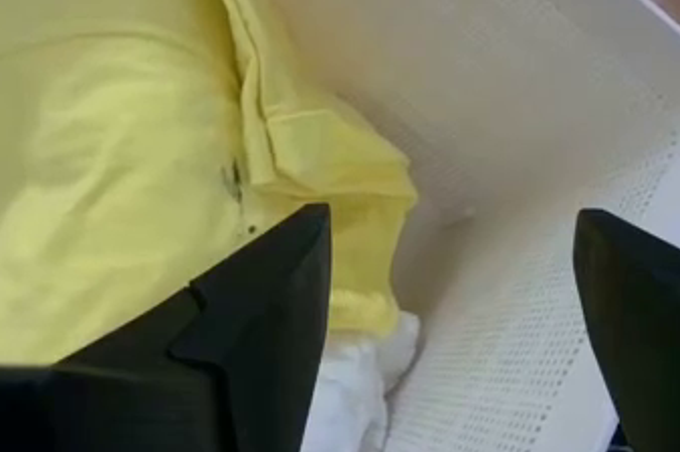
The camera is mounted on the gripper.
forward reach from fingertips to the neon yellow cloth at pixel (x=111, y=150) = 11 cm
left or right from the jaws to the neon yellow cloth at pixel (x=111, y=150) = left
